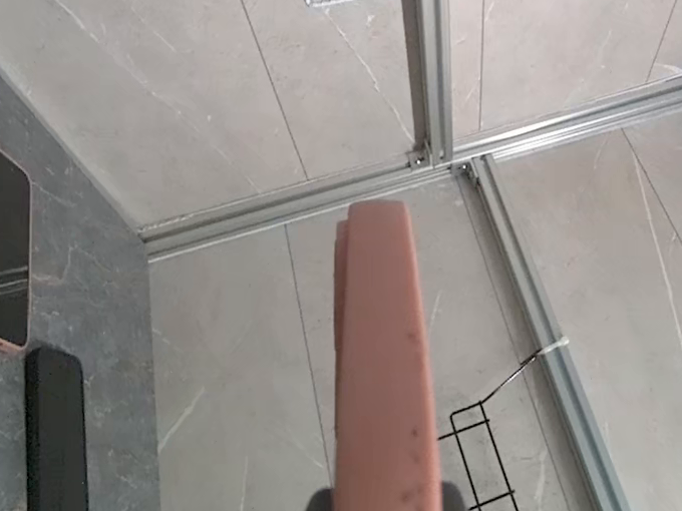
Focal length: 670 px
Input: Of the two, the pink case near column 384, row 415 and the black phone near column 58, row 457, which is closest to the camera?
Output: the pink case
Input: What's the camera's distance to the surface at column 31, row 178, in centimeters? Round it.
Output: around 64 centimeters
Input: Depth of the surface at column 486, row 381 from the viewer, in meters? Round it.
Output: around 0.84 meters
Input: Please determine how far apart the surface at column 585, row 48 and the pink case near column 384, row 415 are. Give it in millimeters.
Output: around 851 millimeters
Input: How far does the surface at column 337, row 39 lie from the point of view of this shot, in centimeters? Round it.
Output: around 72 centimeters
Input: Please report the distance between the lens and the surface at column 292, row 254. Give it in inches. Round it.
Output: around 38 inches
